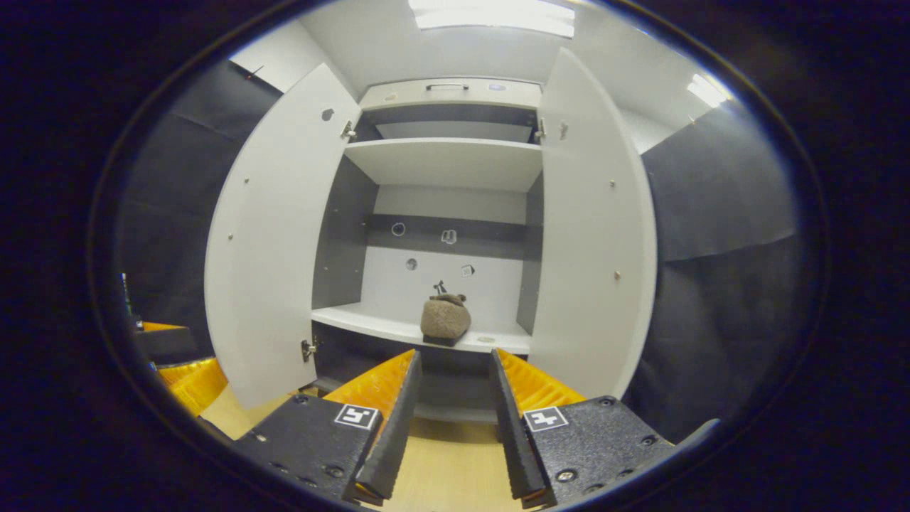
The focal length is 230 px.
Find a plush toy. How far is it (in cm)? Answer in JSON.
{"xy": [446, 317], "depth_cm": 33.9}
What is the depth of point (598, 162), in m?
0.19
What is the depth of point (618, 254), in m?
0.16
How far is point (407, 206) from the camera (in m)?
0.69
